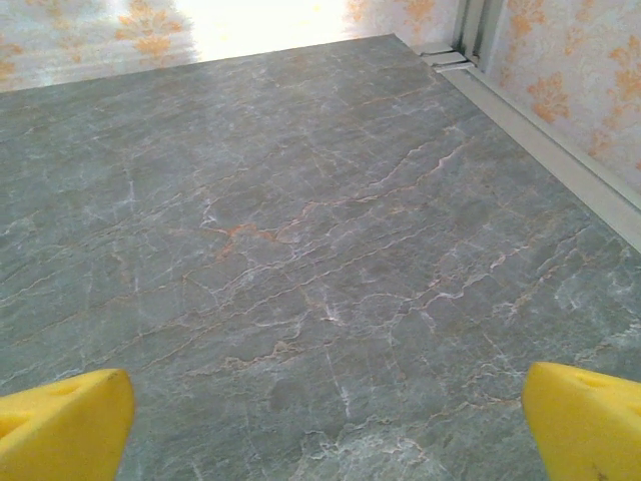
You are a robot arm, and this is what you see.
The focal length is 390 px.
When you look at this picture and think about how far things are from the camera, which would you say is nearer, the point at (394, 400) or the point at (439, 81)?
point at (394, 400)
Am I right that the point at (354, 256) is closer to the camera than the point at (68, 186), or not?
Yes.
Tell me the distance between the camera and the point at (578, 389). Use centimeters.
7.5
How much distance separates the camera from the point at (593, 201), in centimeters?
26.5
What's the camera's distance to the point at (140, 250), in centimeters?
22.6
